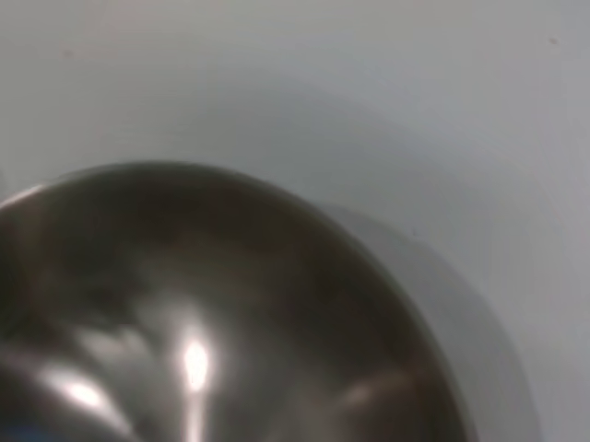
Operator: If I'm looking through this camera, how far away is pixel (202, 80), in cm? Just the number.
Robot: 31.4
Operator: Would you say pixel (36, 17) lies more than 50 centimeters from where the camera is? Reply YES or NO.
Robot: NO.
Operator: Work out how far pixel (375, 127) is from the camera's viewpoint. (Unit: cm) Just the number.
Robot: 28.9
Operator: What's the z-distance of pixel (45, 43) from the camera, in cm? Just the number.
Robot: 33.7
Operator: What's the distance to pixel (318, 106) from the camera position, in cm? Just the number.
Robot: 29.9
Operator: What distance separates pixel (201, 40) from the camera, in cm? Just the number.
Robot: 32.3
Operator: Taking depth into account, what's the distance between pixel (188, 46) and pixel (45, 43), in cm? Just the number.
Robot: 8.9
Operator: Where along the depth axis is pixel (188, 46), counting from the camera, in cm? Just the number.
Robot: 32.2
